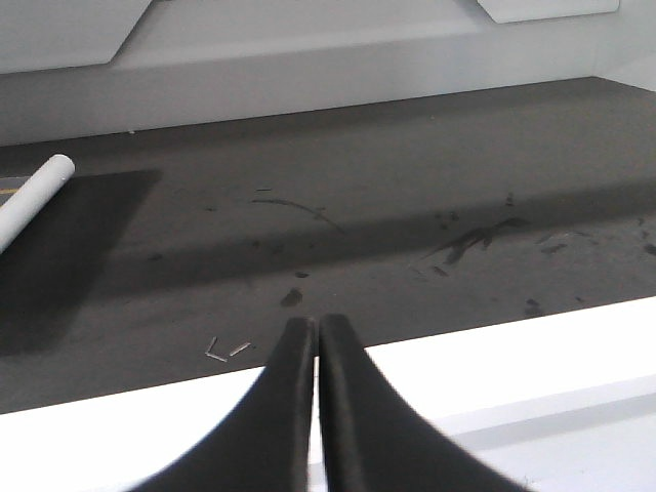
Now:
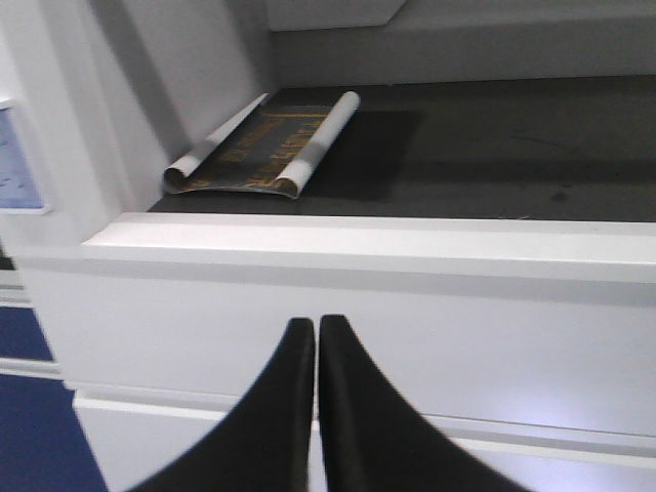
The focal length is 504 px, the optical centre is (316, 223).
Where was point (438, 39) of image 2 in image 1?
[178, 76]
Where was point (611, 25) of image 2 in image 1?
[358, 51]
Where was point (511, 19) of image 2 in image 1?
[256, 50]
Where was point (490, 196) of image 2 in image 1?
[205, 312]
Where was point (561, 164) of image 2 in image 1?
[302, 238]
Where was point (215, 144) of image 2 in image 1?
out of view
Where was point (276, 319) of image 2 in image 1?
out of view
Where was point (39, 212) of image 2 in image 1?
out of view
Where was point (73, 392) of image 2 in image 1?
out of view
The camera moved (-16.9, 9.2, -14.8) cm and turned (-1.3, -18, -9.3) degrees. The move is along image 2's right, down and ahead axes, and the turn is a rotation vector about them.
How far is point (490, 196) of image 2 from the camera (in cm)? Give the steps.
In image 1: (205, 312)
Lens distortion: small
Corrected for the turn = (205, 312) rotated by (1.3, 18, 9.3) degrees = (353, 292)
Shift in x = 353 − 490 = -137 px
Pixels from centre = 353 − 316 = 37 px
Depth = (focal length × move right − pixels from centre × move ahead) ÷ shift = (504 × (-16.9) − 37 × (-14.8)) ÷ (-137) = (-8517.6 − (-547.6)) ÷ (-137) = -7970 ÷ (-137) = 58.2 cm
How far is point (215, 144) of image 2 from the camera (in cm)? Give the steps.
In image 1: out of view, so can't triangulate
Estimated depth ≈ 72.9 cm
